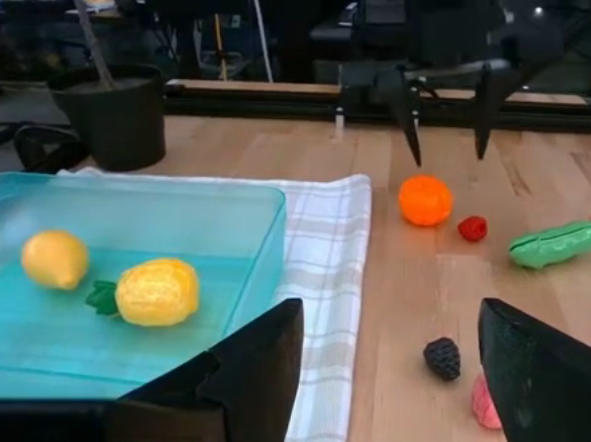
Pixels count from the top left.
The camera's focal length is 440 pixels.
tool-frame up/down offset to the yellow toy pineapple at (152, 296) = 7 centimeters down
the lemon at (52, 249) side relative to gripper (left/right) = left
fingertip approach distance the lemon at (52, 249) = 20 centimeters
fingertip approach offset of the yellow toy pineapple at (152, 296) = 16 centimeters
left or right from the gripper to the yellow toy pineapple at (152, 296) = left
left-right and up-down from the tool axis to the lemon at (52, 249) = 23 centimeters left, then 6 centimeters down
